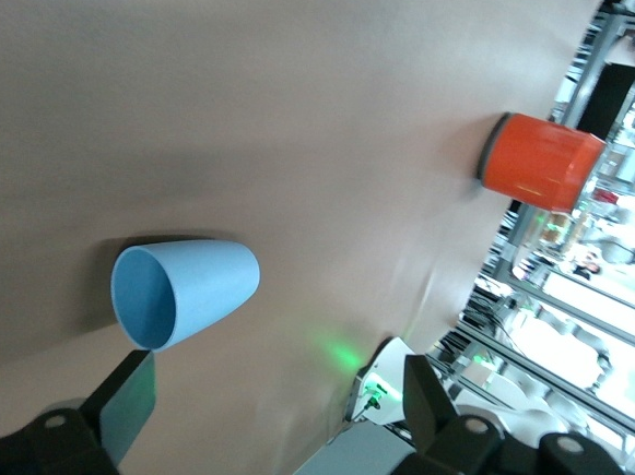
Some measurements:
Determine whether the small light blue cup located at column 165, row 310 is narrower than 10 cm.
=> yes
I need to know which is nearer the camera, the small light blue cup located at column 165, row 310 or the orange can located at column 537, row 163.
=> the small light blue cup
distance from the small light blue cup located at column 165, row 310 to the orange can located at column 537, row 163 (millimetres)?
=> around 835 mm
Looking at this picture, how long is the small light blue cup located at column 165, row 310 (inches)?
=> around 4.7 in
